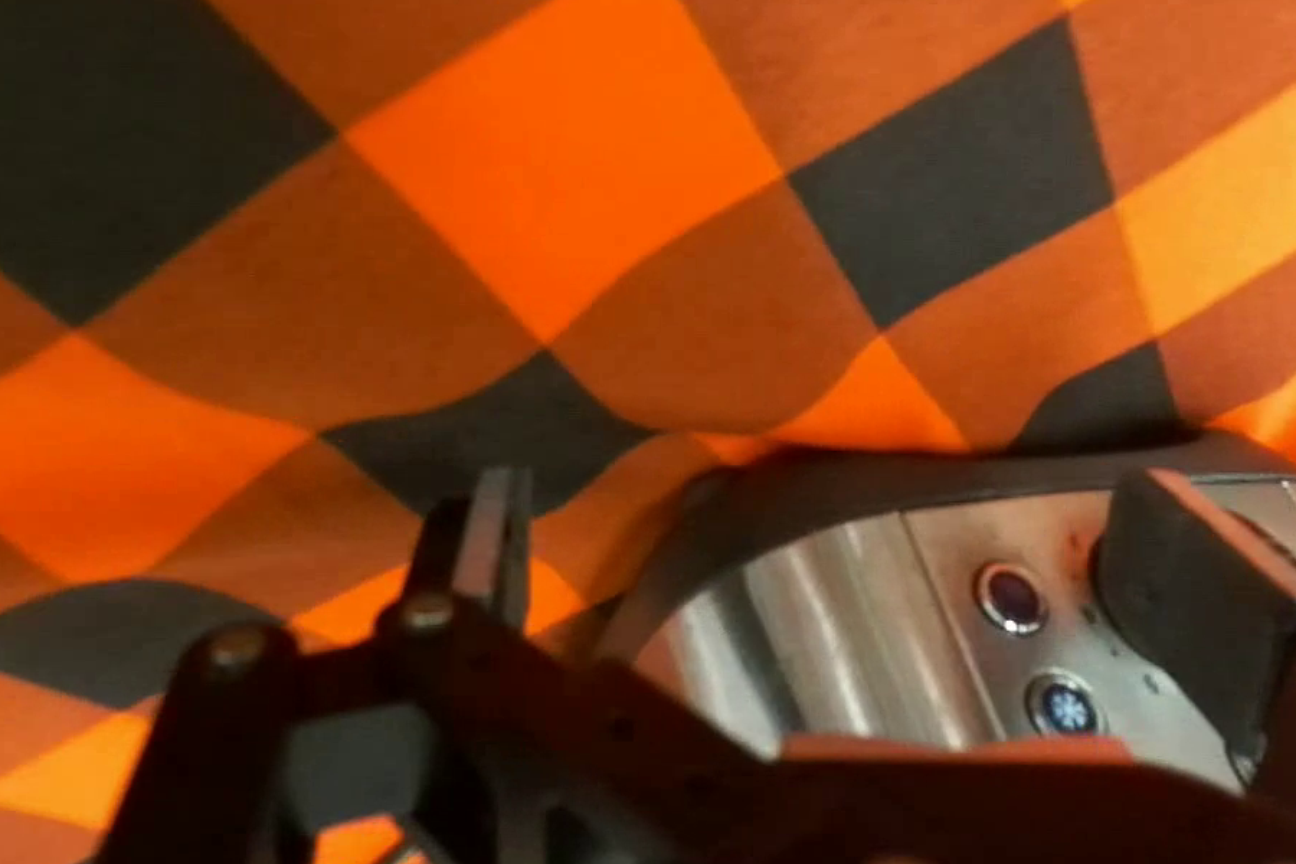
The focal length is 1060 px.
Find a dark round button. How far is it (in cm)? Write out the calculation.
Location: (1011, 598)
Edges: (984, 568), (1035, 630)
Apparent size = sqrt((1035 - 984)^2 + (630 - 568)^2) = 80 px
True size: about 1.1 cm
Depth = focal length * true size / apparent size = 1060 * 1.1 / 80 = 14.6 cm
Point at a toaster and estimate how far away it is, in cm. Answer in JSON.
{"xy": [846, 637], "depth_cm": 14.9}
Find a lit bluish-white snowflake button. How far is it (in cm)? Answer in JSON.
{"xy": [1064, 704], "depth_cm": 14.8}
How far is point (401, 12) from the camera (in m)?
0.107
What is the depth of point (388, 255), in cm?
12.9
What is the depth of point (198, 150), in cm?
11.3
